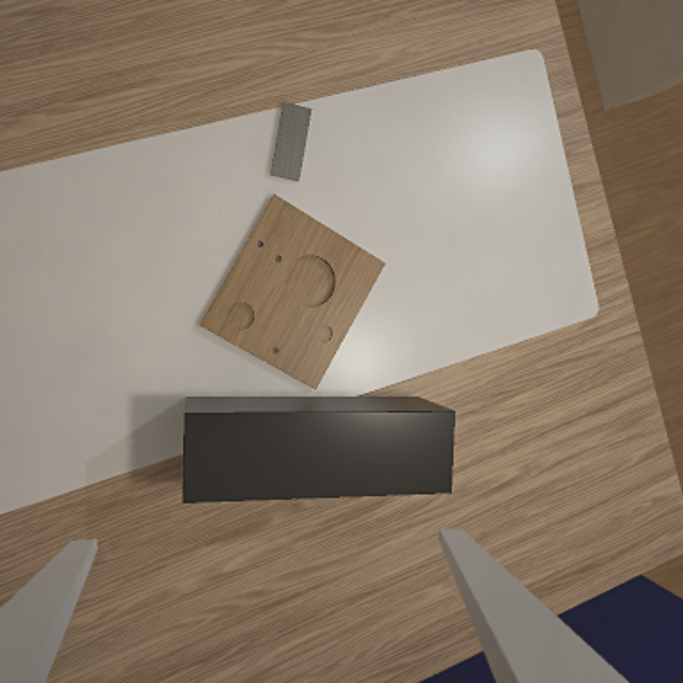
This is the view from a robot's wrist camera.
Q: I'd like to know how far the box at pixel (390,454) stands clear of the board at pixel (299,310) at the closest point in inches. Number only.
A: 0.3
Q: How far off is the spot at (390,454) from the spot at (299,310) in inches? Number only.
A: 5.8
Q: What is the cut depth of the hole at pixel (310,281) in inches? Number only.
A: 0.3
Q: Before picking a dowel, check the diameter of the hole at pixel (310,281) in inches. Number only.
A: 1.9
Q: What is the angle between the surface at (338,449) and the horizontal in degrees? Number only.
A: 0
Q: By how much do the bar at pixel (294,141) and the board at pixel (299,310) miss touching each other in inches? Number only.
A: 0.7
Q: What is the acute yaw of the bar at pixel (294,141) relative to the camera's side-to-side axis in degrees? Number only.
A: 80
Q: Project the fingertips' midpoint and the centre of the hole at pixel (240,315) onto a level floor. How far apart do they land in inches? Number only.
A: 2.7
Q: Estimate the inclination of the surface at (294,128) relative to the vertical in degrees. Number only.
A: 90
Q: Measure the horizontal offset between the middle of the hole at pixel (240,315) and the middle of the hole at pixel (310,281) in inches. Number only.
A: 2.8
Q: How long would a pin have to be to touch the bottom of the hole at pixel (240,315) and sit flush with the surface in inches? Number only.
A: 0.2
